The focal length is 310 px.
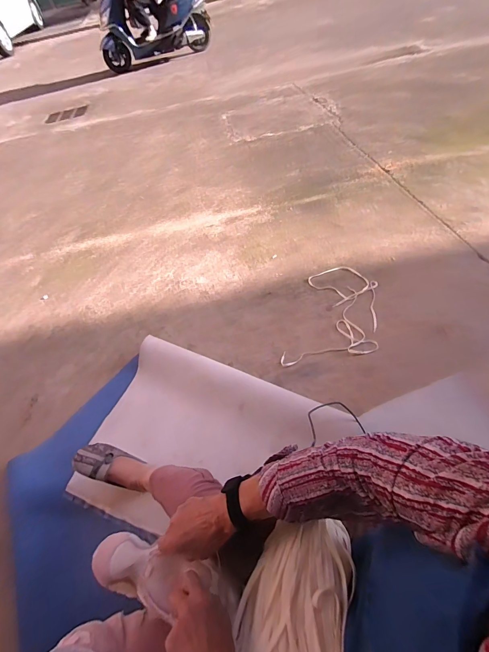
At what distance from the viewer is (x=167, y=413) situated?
41.63 inches

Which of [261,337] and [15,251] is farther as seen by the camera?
[15,251]

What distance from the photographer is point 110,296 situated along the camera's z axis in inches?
59.54

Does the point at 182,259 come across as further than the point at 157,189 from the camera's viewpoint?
No

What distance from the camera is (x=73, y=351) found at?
1337mm

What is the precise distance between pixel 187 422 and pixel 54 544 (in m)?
0.462

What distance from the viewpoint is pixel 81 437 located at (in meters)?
1.002

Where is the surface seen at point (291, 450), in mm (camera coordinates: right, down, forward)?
(64, 171, 422)

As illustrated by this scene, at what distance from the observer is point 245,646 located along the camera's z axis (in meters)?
0.410

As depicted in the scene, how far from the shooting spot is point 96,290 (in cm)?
156.9

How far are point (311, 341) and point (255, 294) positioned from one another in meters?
0.362

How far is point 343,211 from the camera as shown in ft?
5.600

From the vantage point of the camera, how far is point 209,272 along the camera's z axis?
1521mm

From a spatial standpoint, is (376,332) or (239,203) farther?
(239,203)

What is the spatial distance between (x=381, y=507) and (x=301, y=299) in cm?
104.9

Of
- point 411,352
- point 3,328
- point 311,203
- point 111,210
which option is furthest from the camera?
point 111,210

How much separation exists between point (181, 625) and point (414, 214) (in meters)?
1.890

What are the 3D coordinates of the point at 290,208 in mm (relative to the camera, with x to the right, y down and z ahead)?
(279, -710, 1855)

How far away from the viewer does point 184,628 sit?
1.242ft

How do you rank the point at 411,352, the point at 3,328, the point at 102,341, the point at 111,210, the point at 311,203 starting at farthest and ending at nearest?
the point at 111,210
the point at 311,203
the point at 3,328
the point at 102,341
the point at 411,352

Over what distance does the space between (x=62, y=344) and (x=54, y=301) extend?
32.2cm

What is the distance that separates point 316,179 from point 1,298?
206.2 cm

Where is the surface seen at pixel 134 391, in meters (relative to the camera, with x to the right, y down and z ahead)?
(-0.394, 0.236, 1.108)
